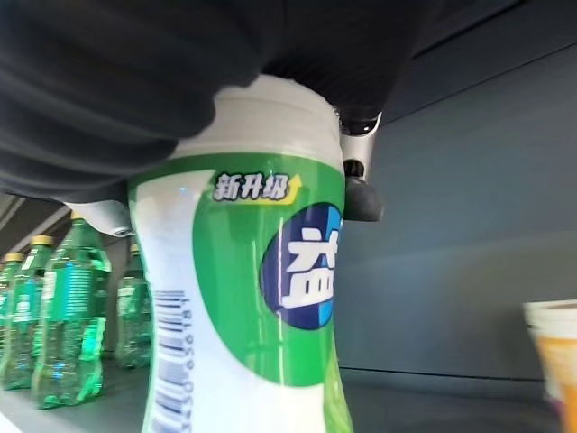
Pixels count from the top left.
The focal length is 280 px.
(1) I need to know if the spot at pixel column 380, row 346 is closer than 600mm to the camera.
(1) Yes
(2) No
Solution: 1
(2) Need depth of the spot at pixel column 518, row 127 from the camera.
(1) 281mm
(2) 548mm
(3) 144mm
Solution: 1
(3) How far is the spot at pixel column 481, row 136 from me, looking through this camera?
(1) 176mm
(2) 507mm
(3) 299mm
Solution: 3
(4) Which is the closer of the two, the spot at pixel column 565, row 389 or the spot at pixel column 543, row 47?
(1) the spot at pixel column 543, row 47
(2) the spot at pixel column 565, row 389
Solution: 2
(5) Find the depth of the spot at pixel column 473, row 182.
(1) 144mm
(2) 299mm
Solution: 2
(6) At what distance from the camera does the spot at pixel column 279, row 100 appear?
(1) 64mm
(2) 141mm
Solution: 1
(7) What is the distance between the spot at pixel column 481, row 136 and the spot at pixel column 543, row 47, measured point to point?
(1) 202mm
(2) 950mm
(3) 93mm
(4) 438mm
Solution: 3
